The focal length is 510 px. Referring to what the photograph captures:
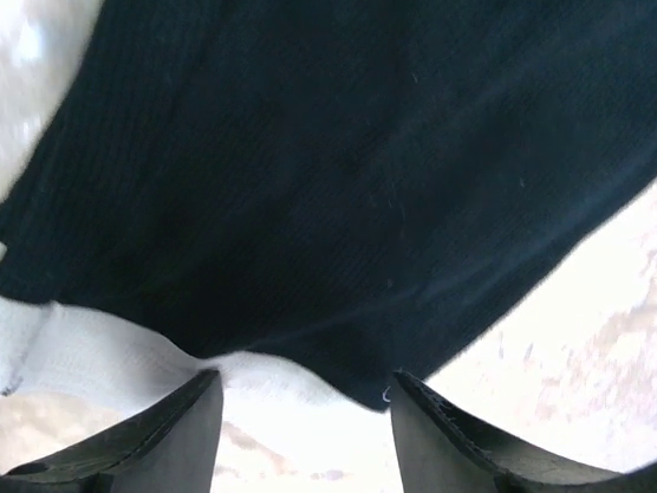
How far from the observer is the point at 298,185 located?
0.399 feet

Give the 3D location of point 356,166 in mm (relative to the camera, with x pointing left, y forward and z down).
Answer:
(-6, 124, -19)

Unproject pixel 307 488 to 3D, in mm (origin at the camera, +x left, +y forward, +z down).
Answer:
(9, 225, 107)

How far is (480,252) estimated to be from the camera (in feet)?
0.472

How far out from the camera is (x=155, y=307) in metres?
0.134

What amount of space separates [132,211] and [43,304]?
35mm

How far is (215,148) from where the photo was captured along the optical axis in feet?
0.361

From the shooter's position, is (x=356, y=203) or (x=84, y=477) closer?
(x=84, y=477)

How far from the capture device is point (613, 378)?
9.57 inches

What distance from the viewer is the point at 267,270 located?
0.133 meters

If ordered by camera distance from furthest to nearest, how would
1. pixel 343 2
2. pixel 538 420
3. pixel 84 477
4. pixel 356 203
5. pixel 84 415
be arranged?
pixel 538 420 > pixel 84 415 > pixel 356 203 > pixel 343 2 > pixel 84 477

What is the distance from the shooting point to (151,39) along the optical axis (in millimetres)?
92

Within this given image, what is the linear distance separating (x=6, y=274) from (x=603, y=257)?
7.17 inches

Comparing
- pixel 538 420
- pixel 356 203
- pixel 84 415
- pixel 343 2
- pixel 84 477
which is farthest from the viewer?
pixel 538 420

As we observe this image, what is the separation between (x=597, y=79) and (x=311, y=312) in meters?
0.093

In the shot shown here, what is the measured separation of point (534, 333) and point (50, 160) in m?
0.175

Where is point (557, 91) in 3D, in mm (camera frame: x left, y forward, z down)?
(-55, 125, -37)

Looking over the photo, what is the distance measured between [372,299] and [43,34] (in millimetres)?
100

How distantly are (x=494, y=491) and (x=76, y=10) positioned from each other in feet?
0.331

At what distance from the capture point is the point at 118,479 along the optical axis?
0.202 feet

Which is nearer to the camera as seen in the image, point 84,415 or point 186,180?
point 186,180

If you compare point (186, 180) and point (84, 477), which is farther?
point (186, 180)

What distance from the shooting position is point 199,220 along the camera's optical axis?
11.9 centimetres
